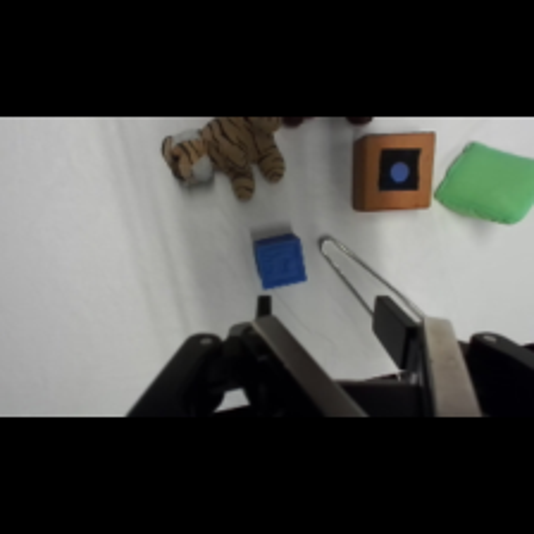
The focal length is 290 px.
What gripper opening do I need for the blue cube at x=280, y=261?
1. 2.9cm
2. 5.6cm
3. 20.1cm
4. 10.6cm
2
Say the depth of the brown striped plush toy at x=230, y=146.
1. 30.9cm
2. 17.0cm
1
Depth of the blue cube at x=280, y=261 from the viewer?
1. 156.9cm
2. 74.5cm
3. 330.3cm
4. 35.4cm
4
